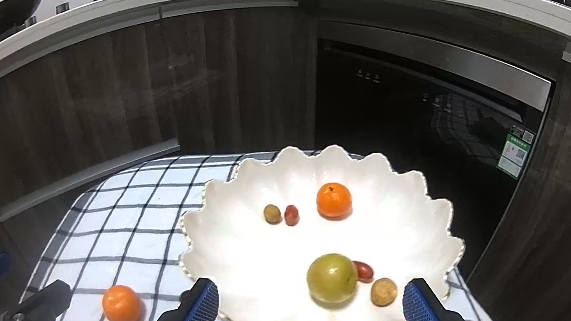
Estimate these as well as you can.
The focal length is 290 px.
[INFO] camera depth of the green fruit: 25.3 cm.
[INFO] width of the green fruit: 4.6 cm.
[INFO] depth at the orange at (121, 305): 22.9 cm.
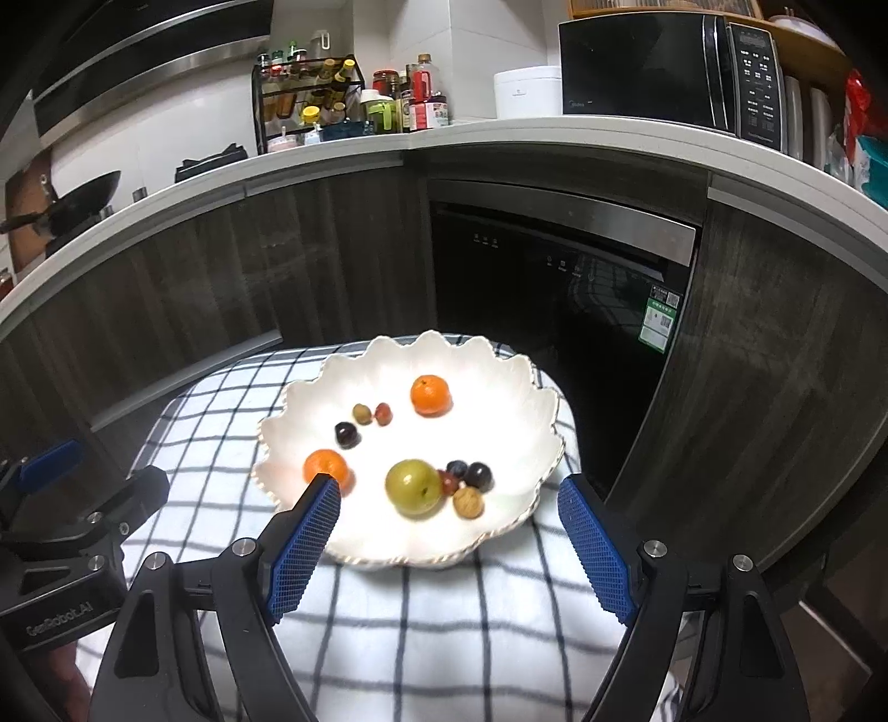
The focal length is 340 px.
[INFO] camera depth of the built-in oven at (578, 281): 48.1 cm.
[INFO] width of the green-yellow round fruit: 4.5 cm.
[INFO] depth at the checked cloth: 19.5 cm.
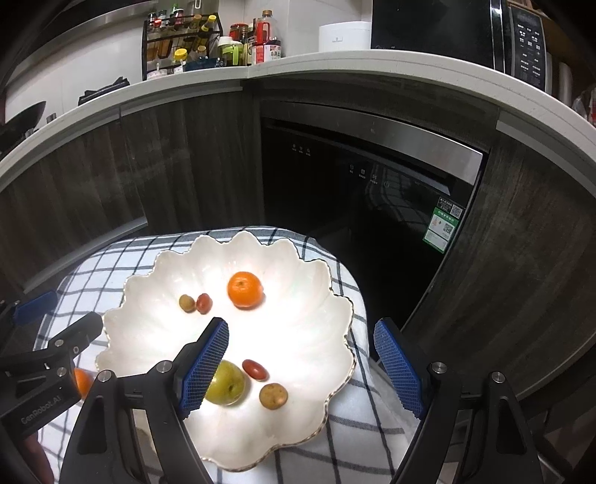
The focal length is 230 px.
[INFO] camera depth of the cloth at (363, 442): 16.3 cm.
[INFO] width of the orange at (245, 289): 4.5 cm.
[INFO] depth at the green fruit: 17.5 cm.
